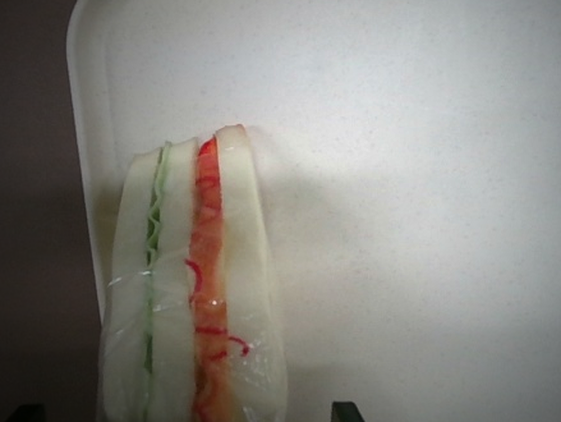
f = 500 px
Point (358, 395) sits 0.211 m from the camera.
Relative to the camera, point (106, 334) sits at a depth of 0.151 m.
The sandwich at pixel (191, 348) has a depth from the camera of 0.143 m.
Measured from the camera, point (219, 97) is 0.195 m away.
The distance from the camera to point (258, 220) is 0.174 m.
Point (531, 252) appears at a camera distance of 0.199 m.
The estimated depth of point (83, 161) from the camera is 0.192 m.
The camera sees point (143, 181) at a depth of 0.188 m.
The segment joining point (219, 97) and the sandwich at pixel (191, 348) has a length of 0.099 m.
